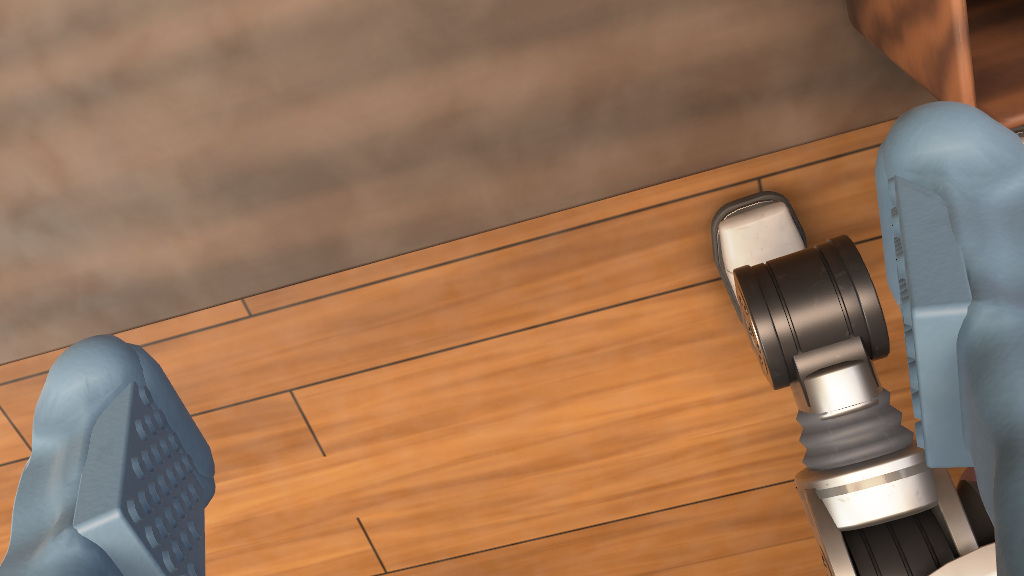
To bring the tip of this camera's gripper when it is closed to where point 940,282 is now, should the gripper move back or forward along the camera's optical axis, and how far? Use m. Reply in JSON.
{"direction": "back", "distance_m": 0.041}

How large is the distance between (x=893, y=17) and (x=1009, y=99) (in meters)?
0.044

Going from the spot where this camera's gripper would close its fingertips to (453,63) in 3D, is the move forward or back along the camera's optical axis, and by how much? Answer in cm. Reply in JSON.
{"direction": "forward", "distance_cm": 20.9}

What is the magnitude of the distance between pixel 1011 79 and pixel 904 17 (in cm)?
3.5

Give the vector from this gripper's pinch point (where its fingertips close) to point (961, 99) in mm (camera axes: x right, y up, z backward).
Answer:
(119, 53, -116)

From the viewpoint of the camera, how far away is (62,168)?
364mm

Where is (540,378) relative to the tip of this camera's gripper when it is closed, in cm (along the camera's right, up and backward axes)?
(4.0, -12.6, -121.1)

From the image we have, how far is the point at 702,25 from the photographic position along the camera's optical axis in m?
0.339

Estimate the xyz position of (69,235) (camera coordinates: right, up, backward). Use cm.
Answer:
(-17.7, 2.1, -37.9)

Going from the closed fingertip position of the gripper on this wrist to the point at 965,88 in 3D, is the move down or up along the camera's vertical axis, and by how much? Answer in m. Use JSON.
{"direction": "up", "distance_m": 0.055}

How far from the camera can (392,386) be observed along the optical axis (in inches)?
53.15

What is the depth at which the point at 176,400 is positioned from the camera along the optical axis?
13.6 cm

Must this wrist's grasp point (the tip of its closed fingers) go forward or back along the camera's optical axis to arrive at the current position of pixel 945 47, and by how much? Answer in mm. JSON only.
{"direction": "forward", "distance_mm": 115}

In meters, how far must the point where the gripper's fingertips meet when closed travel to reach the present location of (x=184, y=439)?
0.051

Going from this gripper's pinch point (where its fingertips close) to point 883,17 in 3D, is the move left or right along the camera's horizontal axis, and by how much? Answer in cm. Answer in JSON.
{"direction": "right", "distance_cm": 11.5}

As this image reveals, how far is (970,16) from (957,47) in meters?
0.084

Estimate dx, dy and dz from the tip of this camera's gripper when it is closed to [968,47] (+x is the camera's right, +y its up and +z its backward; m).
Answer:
(0.117, 0.065, -0.108)

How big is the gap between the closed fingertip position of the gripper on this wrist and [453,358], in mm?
1198

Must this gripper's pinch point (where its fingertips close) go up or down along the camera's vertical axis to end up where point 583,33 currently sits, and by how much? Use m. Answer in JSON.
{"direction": "up", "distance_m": 0.094}

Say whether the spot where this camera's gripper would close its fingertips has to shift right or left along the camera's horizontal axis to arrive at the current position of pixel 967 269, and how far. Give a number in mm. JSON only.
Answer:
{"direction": "right", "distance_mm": 46}
